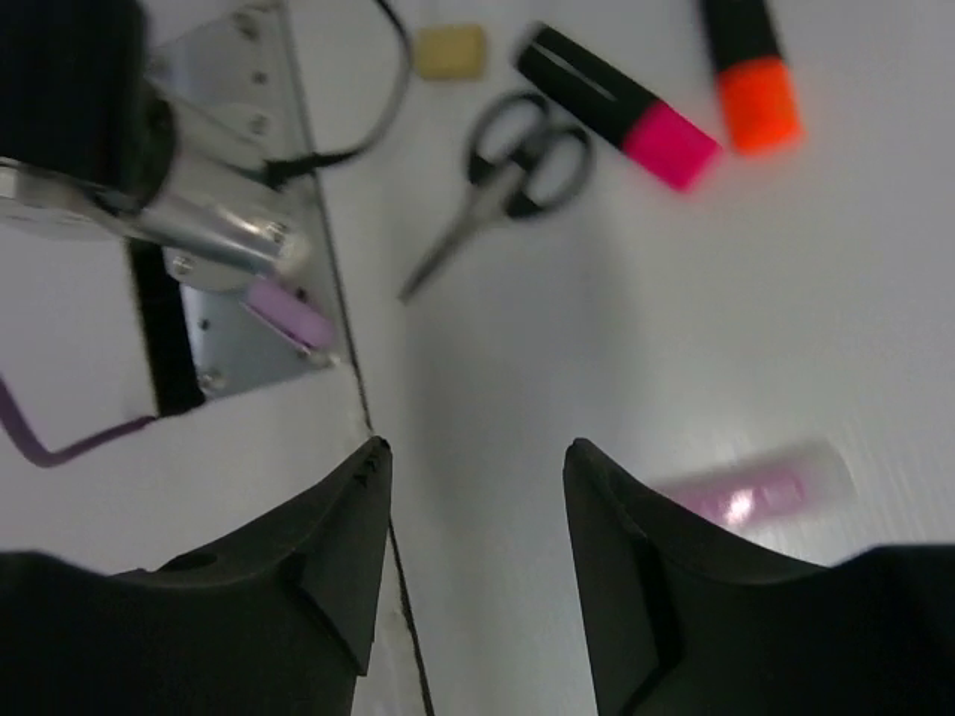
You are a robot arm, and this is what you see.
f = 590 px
Operator: Sweeping the pink-and-black marker at (621, 111) away from the tan eraser means moving it which way in the image, right or left? Answer in JSON.
Robot: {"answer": "right"}
Operator: Where would you grab the orange-and-black marker at (754, 82), its right or left side, to pull it out toward the nearest side edge of the image? Answer in JSON.
Robot: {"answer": "right"}
Operator: As the camera sees it, on which side, right or left, is the tan eraser free to be touched without a sideways swipe also catching the orange-and-black marker at (754, 82)? Answer in JSON.
Robot: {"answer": "left"}
